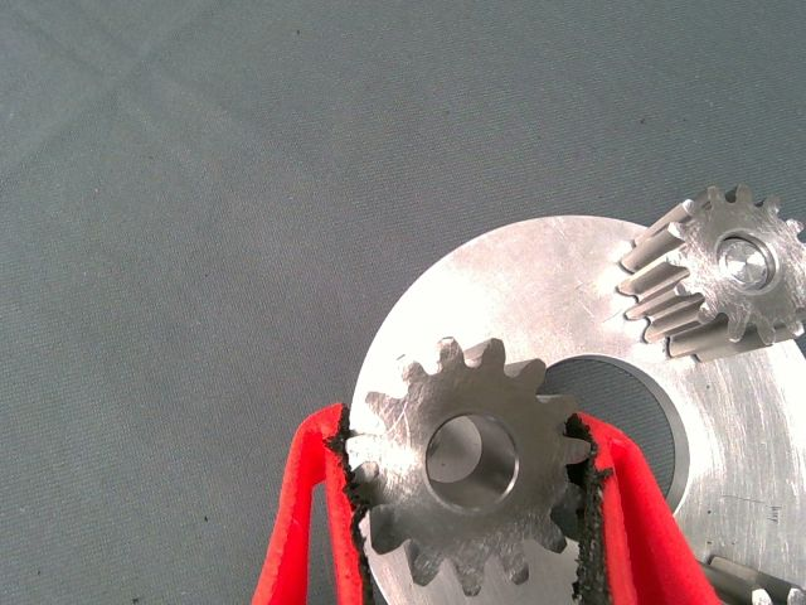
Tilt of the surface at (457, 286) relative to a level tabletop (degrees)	5
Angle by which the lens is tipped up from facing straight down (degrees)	15
